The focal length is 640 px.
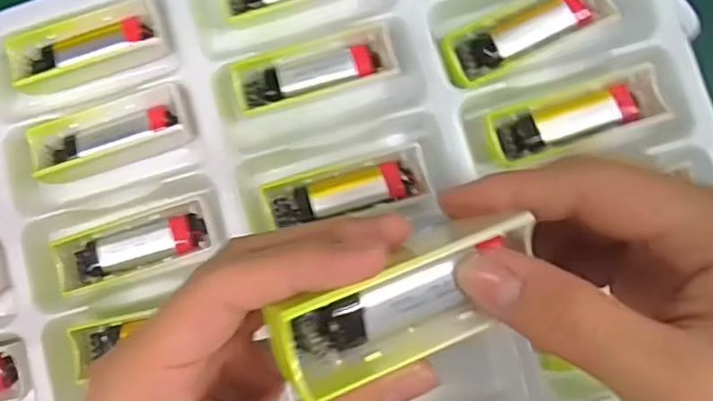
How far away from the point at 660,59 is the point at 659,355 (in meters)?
0.199

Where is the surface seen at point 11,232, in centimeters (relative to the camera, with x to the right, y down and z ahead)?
(-17.5, 1.7, 30.7)

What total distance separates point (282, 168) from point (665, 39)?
0.193m

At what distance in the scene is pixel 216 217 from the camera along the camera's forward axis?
1.028ft

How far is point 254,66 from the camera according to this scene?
0.318m

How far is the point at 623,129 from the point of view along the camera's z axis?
0.321 metres

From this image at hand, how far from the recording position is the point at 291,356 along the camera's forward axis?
17.1cm

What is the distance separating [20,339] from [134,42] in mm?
159

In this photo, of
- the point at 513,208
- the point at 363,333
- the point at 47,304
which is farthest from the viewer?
the point at 47,304

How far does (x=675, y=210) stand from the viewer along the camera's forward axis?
18.0cm

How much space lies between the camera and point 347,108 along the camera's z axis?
1.104 feet

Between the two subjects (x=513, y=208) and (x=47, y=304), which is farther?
(x=47, y=304)

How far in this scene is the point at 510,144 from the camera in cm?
32.3

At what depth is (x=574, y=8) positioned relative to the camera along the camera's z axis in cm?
32.8

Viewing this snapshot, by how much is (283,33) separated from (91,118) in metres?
0.109

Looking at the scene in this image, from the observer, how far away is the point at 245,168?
327 millimetres

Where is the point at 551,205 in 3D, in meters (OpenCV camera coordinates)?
(0.055, 0.001, 0.197)

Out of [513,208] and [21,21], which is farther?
[21,21]

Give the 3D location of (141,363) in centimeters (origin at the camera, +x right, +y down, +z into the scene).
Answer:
(-5.8, 4.4, 16.8)

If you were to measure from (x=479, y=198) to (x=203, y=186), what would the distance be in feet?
0.510

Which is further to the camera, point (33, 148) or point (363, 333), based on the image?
point (33, 148)

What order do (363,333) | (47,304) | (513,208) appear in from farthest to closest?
(47,304) > (513,208) > (363,333)

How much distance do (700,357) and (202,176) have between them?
0.218m
